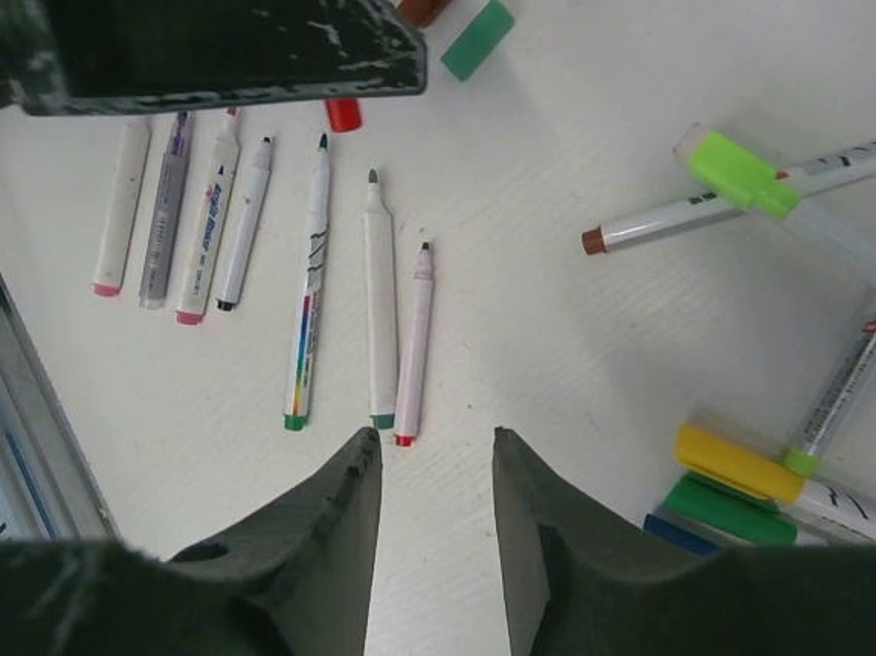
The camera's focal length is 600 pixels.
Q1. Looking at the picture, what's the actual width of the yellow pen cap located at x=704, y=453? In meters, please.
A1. 0.013 m.

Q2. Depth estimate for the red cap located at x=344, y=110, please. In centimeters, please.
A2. 15.2 cm.

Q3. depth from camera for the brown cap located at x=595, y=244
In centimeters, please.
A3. 21.4 cm.

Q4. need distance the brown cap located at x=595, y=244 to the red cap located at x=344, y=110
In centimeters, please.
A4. 10.4 cm.

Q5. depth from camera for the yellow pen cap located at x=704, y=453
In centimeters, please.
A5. 20.2 cm.

